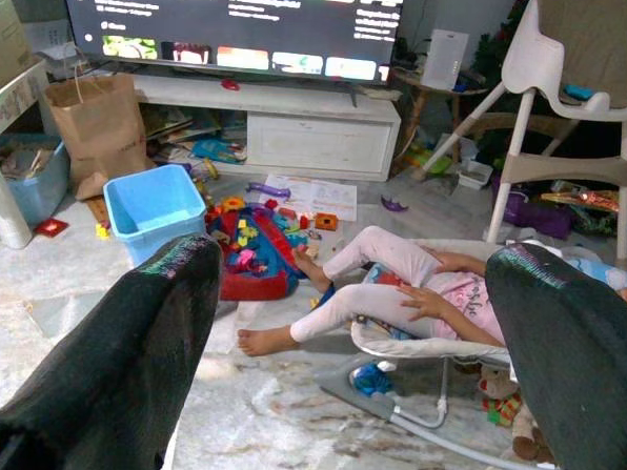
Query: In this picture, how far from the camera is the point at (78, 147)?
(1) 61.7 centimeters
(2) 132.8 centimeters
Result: 2
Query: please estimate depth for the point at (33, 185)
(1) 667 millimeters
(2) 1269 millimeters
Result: 2
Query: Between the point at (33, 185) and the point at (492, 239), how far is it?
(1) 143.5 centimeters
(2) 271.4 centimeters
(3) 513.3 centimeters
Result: 1
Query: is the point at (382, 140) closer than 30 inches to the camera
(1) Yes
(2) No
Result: 2
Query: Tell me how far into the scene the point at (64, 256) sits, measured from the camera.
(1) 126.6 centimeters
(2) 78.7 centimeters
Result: 1
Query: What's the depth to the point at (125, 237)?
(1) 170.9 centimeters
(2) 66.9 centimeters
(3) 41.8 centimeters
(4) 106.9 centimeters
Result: 4
